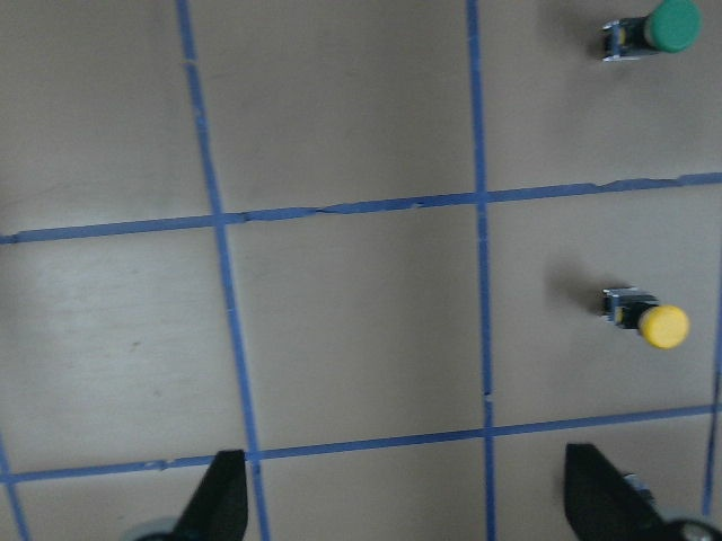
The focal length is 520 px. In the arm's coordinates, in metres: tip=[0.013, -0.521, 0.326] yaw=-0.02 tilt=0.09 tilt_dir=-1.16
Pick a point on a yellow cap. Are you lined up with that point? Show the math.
Yellow cap: at (662, 324)
Spot straight below the gripper: (363, 270)
Offset right in the picture ≈ 0.250 m
Offset up in the picture ≈ -0.039 m
Picture right, in the arm's axes = (cos(yaw), sin(yaw)) = (cos(-0.02), sin(-0.02)) = (1.000, -0.020)
Picture up, in the arm's axes = (-sin(yaw), cos(yaw)) = (0.020, 1.000)
Move = offset right × picture right + offset up × picture up = 0.250 × (1.000, -0.020) + (-0.039) × (0.020, 1.000) = (0.249, -0.044) m
New position = tip + move = (0.013, -0.521) + (0.249, -0.044) = (0.262, -0.565) m
Distance to move = √(0.249² + (-0.044)²) = 0.253 m
Lined up (within 0.02 m)? 0.253 ≥ 0.02, so no
